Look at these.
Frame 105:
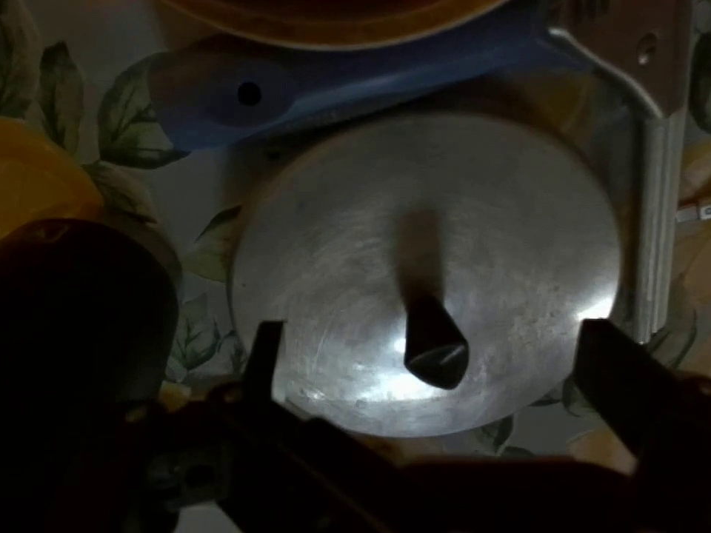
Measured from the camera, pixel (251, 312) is 8.2 in away.
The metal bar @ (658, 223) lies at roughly 8.3 in from the camera.
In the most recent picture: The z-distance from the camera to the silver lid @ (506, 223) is 7.6 in.
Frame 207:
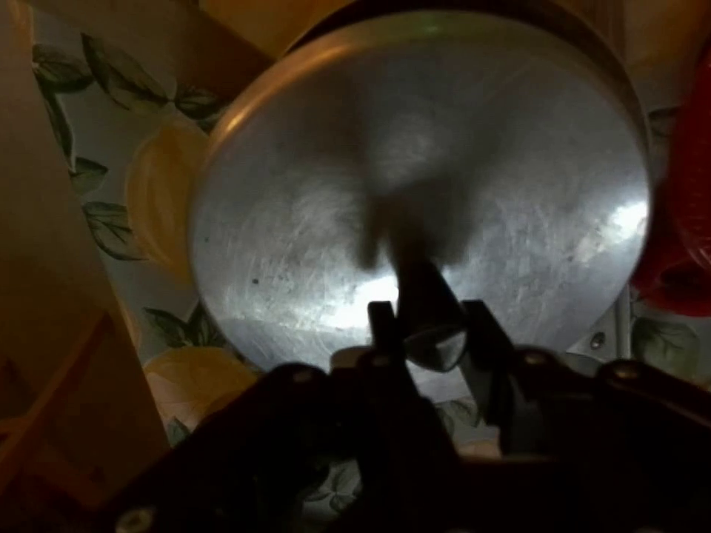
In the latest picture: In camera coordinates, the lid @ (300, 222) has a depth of 6.6 in.
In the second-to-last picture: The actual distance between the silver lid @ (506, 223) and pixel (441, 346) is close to 2.0 in.
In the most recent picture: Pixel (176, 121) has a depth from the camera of 10.2 in.
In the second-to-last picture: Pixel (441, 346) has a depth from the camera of 7.0 in.
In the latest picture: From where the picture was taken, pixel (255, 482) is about 3.9 in away.
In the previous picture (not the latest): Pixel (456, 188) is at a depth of 7.3 in.
